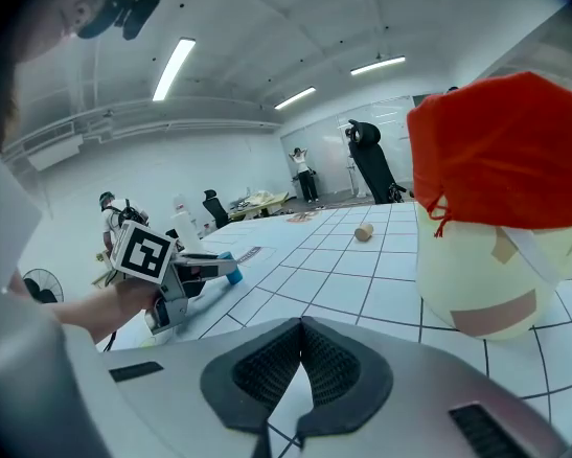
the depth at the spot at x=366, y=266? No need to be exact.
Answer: 22 cm.
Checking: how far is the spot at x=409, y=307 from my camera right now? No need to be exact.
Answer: 13 cm.
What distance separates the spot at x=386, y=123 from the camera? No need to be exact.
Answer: 338 cm.
